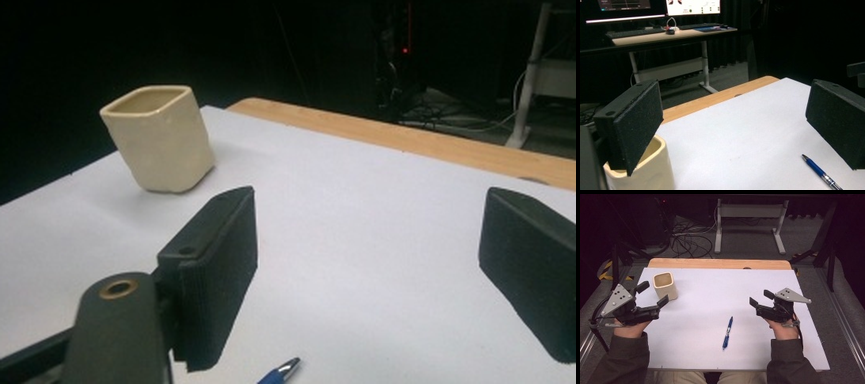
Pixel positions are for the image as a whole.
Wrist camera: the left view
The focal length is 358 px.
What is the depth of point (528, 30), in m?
1.62
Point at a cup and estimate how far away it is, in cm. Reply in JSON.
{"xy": [158, 138], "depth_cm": 38.8}
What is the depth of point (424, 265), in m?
0.31
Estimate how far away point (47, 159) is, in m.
1.02
